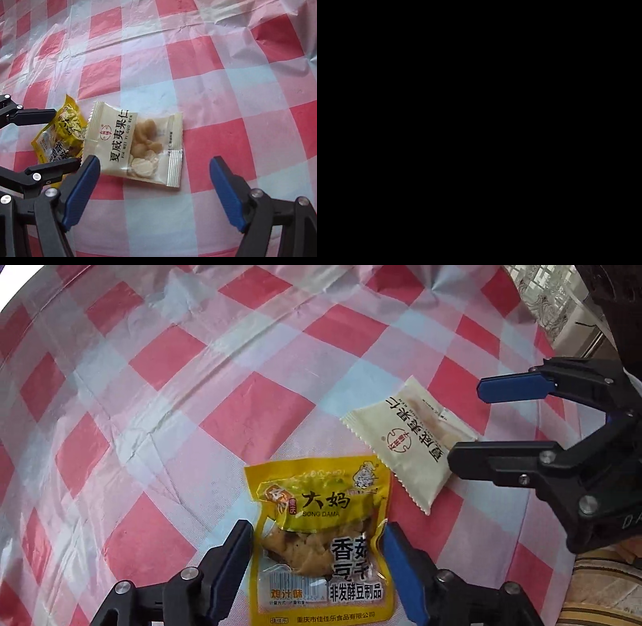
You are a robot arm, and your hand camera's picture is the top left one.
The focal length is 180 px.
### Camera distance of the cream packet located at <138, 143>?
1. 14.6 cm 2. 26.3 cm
1. 14.6 cm

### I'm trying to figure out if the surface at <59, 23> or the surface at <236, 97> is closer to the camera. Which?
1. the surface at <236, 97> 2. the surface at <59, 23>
1. the surface at <236, 97>

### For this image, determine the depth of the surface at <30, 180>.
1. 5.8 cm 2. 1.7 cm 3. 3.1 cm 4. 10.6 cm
4. 10.6 cm

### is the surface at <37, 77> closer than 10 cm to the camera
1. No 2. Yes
1. No

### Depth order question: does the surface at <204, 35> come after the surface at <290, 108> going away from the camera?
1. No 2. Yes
2. Yes

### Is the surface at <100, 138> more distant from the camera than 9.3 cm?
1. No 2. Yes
2. Yes

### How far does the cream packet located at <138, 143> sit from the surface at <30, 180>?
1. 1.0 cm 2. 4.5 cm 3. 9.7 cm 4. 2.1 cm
3. 9.7 cm

